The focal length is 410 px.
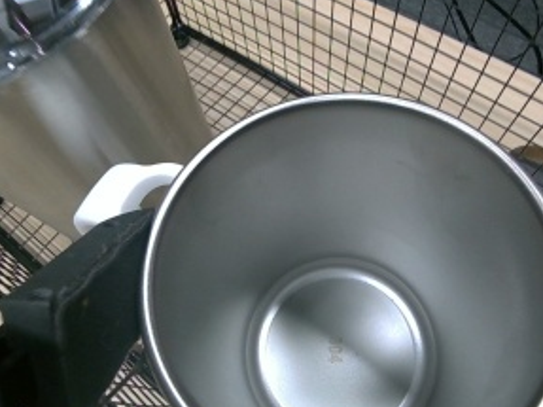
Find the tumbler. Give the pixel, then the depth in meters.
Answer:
(50,86), 0.106 meters

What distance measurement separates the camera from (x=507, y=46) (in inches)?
43.67

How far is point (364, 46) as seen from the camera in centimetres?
32.7

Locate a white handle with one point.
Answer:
(120, 190)

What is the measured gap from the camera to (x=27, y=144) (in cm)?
11.7

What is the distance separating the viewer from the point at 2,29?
114 mm

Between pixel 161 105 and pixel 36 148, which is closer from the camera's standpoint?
pixel 36 148

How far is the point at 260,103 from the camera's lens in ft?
1.008

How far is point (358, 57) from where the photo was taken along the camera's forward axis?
0.321 metres

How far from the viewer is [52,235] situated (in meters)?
0.272

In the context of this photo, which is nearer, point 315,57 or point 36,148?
point 36,148

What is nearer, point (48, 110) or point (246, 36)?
point (48, 110)

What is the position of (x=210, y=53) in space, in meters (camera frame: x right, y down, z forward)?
(-0.048, -0.120, 0.334)

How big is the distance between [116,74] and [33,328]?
0.081 metres

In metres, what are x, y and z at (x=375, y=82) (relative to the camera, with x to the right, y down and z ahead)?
(0.080, -0.093, 0.308)

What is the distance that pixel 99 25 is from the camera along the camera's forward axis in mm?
107

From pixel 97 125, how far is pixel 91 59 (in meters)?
0.020

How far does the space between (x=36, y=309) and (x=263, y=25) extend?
13.09 inches

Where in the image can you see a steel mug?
(358, 275)
